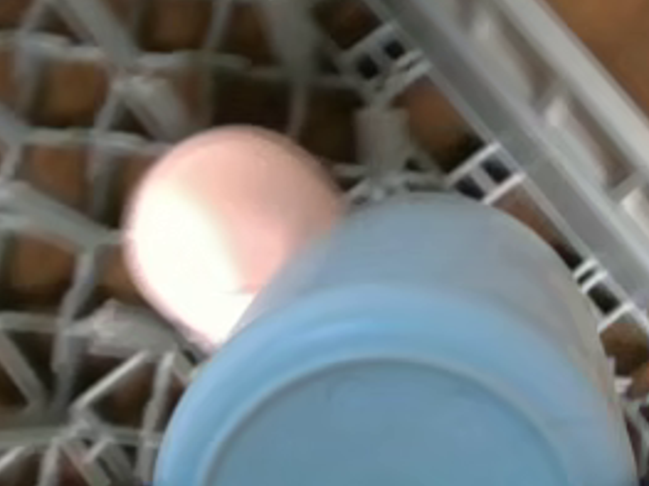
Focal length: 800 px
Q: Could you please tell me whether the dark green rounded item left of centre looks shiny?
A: It's pale pink, not dark green.
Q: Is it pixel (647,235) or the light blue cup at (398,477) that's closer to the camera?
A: the light blue cup at (398,477)
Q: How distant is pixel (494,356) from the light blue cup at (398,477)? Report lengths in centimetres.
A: 1.6 cm
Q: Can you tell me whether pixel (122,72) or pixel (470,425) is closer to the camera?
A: pixel (470,425)
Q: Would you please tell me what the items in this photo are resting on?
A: They are resting on a pale grey rack with an open grid, like a dish rack.
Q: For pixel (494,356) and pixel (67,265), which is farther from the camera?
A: pixel (67,265)
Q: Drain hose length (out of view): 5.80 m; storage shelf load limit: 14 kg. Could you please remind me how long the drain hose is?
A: The drain hose is 5.80 m long.
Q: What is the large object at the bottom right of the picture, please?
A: It looks like a light blue cup turned upside down.
